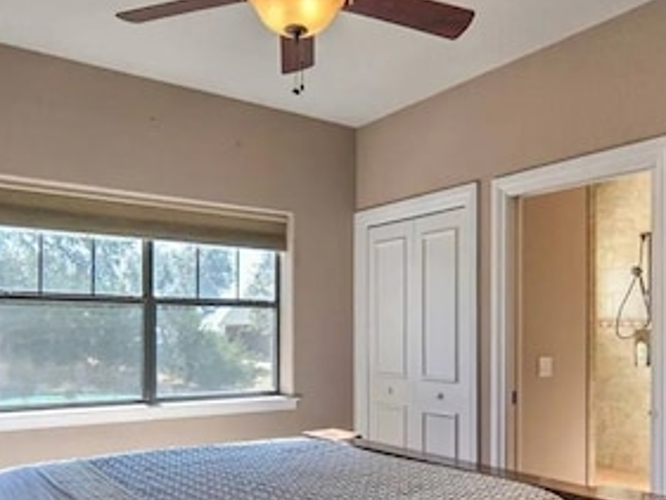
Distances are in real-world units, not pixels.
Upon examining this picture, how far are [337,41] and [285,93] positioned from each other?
799 millimetres

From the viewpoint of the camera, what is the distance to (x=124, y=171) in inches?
154

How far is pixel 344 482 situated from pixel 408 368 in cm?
224

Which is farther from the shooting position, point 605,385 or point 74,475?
point 605,385

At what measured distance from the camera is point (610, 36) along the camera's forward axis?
3.32 meters

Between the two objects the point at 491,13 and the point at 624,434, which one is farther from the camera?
the point at 624,434

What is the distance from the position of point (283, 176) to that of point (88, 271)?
1382 millimetres

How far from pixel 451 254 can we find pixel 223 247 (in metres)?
1.40

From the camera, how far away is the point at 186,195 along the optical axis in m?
4.12

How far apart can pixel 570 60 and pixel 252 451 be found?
2387 millimetres

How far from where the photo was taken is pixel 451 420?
4.01 meters

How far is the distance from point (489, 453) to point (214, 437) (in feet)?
5.31

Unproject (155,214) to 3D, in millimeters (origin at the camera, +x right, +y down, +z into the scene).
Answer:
(-1035, -189, 4035)

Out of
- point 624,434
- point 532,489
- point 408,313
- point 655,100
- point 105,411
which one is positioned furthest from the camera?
point 624,434

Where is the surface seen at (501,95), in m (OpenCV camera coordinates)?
(0.89, -0.80, 3.86)

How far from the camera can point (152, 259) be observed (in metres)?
4.09

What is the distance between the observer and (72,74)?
3786 mm

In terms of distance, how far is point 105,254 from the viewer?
12.9ft

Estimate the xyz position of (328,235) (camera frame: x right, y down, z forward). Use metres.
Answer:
(-0.04, -0.08, 4.74)

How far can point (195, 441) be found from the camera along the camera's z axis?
13.1ft

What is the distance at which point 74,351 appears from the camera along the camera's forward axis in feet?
12.4

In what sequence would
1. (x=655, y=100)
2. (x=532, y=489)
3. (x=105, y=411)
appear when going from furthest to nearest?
(x=105, y=411)
(x=655, y=100)
(x=532, y=489)
